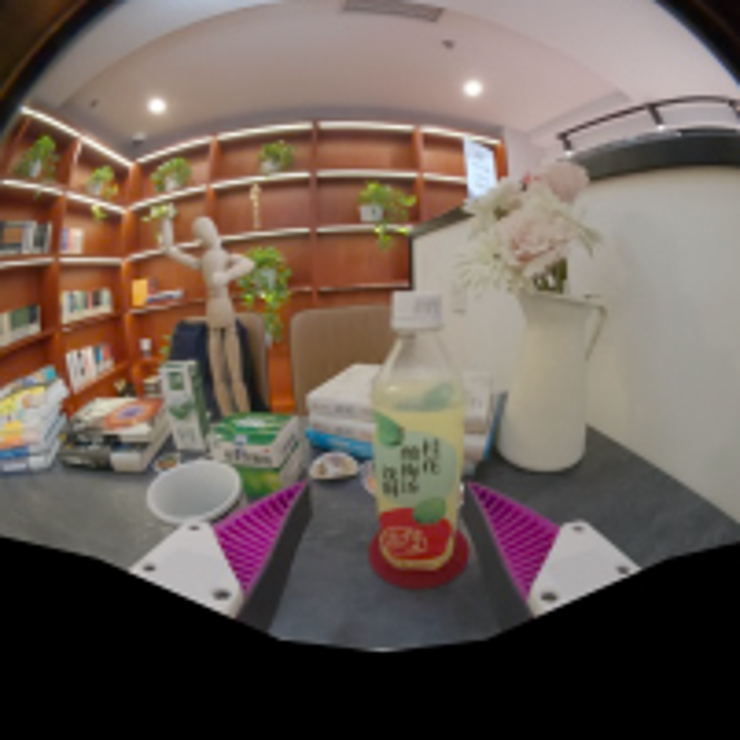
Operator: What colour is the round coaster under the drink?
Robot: The coaster is red.
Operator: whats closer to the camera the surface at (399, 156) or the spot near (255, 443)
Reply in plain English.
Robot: The spot near (255, 443), it seems.
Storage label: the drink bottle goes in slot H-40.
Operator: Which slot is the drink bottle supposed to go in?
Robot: Slot H-40.
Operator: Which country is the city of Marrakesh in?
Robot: Marrakesh is in Morocco.
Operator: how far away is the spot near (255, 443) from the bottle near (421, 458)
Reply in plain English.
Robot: I get 19.6 centimeters.
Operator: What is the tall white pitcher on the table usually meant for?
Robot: A pitcher is normally used for holding and pouring liquids.
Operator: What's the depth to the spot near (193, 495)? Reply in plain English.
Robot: 21.9 centimeters from the camera.
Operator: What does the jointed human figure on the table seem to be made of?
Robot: It seems to be made of wood.
